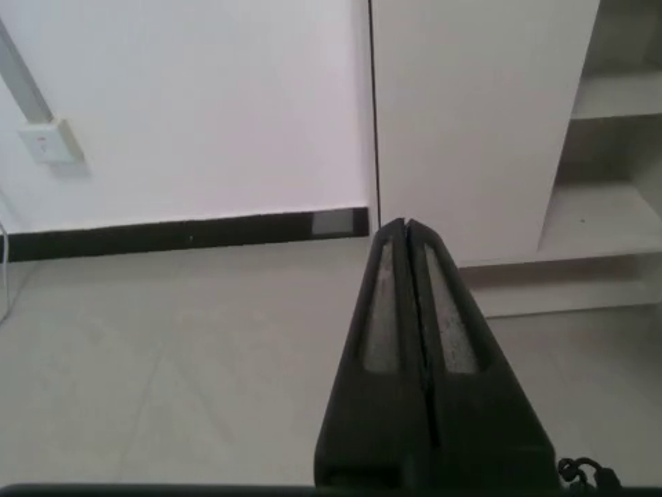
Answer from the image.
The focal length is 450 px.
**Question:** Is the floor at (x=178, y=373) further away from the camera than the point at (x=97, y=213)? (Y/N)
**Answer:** N

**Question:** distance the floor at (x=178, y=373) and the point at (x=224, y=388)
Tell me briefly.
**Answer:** About 6.9cm, straight-line.

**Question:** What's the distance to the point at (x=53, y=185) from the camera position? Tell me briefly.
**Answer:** Close to 70.3cm.

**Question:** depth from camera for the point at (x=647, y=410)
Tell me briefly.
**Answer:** Its depth is about 49.3cm.

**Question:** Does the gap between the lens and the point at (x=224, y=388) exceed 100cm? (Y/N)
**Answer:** N

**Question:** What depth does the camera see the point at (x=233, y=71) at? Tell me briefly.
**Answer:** 60.4cm from the camera.

